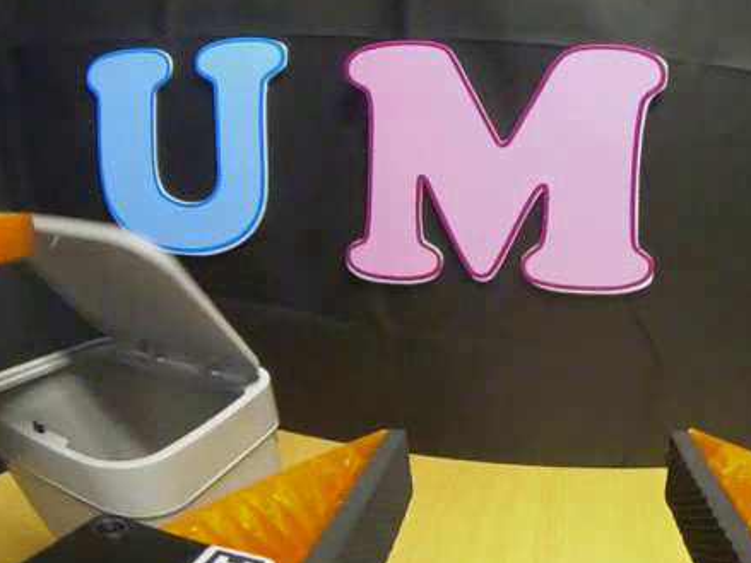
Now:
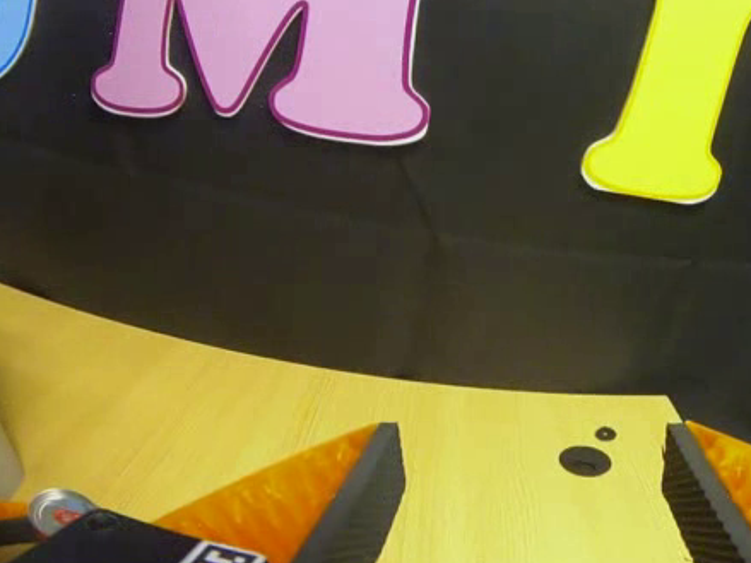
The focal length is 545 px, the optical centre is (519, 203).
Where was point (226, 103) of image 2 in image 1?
[482, 270]
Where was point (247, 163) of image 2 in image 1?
[499, 315]
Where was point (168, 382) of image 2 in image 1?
[431, 495]
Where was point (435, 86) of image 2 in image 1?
[655, 242]
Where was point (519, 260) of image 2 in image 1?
[725, 366]
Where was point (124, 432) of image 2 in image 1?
[408, 541]
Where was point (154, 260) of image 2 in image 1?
[408, 395]
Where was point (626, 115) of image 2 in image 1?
out of view
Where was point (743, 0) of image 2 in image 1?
out of view
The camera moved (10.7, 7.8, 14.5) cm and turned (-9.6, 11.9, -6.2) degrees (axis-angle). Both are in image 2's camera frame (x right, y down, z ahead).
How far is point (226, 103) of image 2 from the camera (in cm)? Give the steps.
In image 1: (482, 270)
Lens distortion: too large to triangulate
Depth by eye ≈ 46.2 cm
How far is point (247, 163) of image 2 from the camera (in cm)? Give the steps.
In image 1: (499, 315)
Lens distortion: too large to triangulate
Depth by eye ≈ 49.3 cm
